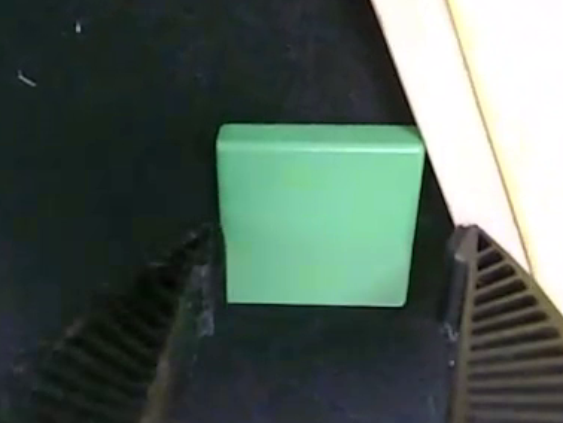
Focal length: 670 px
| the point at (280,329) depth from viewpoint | 14.8 cm |
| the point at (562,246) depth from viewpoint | 12.7 cm |
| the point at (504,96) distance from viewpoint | 11.2 cm |
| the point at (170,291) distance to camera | 11.0 cm |
